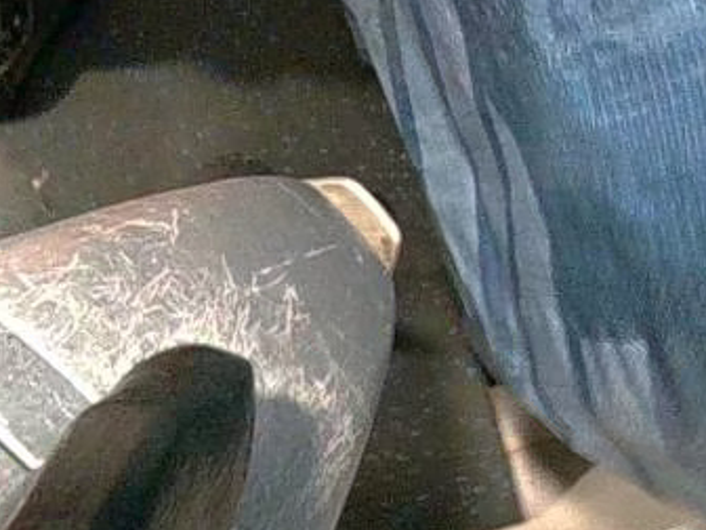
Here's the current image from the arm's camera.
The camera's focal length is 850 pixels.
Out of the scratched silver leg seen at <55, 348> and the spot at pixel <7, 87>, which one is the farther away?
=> Of the scratched silver leg seen at <55, 348> and the spot at pixel <7, 87>, the one with the larger depth is the spot at pixel <7, 87>.
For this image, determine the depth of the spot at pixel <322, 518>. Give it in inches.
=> The depth of the spot at pixel <322, 518> is 5 inches.
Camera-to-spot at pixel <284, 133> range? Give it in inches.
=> The depth of the spot at pixel <284, 133> is 25 inches.
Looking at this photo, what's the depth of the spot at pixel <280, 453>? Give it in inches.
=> The estimated depth of the spot at pixel <280, 453> from the camera is 5 inches.
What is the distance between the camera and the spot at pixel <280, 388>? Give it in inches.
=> Seen from the camera, the spot at pixel <280, 388> lies at a depth of 5 inches.
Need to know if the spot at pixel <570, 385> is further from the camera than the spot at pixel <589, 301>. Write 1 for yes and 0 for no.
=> 1
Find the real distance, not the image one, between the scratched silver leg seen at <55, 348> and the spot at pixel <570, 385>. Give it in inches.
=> The distance from the scratched silver leg seen at <55, 348> to the spot at pixel <570, 385> is 8 inches.
